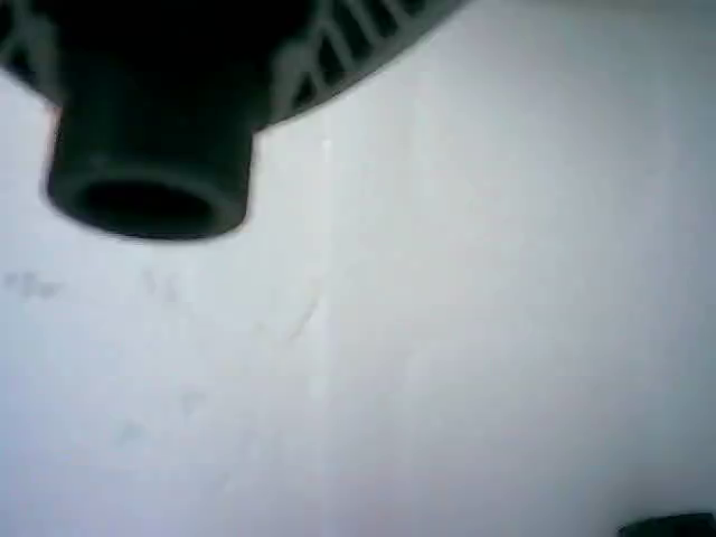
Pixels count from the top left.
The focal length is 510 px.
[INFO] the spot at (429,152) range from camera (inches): 5.5
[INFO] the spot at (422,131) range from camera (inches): 5.5
